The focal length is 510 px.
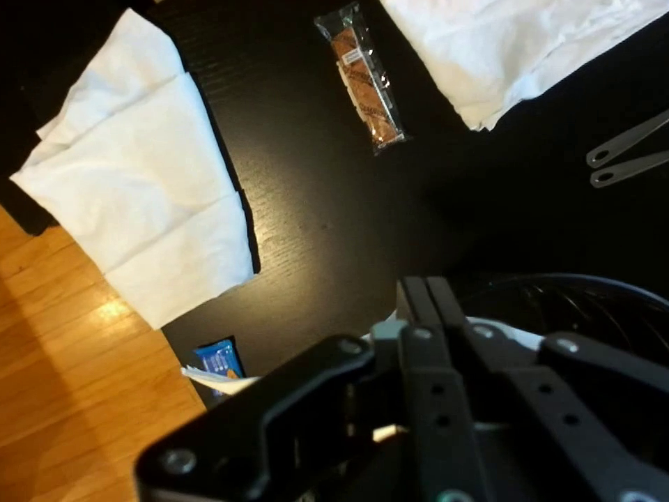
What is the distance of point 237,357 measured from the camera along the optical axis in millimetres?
646

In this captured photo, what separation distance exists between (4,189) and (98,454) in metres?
0.974

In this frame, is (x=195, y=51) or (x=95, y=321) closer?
(x=195, y=51)

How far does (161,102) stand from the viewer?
0.571 m

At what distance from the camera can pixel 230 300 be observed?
0.635 m

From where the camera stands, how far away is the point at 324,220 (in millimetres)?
606

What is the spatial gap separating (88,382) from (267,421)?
5.363 feet

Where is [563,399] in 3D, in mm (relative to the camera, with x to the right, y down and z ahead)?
(43, 28, 96)

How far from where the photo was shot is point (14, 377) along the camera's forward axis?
5.043 feet

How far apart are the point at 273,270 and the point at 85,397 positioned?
3.946ft

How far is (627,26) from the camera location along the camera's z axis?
52.7 centimetres

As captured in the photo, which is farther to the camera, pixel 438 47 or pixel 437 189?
pixel 437 189

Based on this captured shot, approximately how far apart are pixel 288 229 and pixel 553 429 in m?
0.535

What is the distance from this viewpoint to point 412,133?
1.888 ft

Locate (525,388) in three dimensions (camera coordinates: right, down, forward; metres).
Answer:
(0.037, 0.027, 0.099)

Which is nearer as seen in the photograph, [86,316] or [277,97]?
[277,97]

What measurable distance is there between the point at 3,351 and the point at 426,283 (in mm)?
1719

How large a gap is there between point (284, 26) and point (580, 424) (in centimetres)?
56.2

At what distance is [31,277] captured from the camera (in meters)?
1.472

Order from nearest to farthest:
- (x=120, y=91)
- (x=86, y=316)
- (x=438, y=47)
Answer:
(x=438, y=47)
(x=120, y=91)
(x=86, y=316)

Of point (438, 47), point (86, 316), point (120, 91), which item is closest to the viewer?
point (438, 47)

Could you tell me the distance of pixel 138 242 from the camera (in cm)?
59.8

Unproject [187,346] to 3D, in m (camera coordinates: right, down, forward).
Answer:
(-0.187, 0.122, 0.649)
